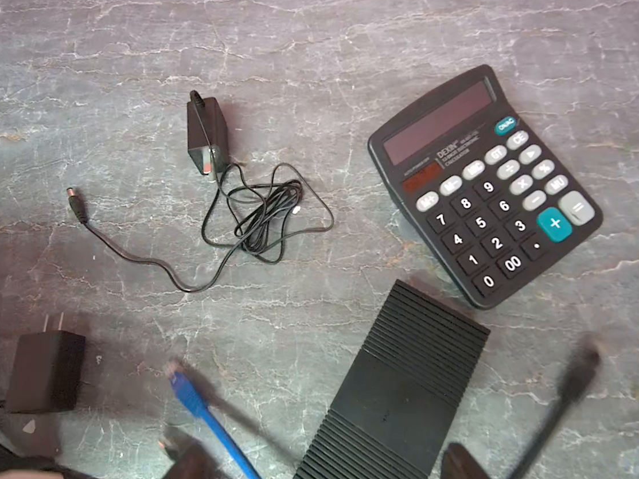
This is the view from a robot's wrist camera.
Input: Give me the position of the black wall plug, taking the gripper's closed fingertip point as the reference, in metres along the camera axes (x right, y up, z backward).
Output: -0.181, -0.028, -0.164
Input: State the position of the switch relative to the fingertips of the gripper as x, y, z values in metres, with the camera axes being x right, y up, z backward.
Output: 0.046, -0.047, -0.132
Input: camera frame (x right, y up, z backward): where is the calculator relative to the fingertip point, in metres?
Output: 0.123, 0.095, -0.191
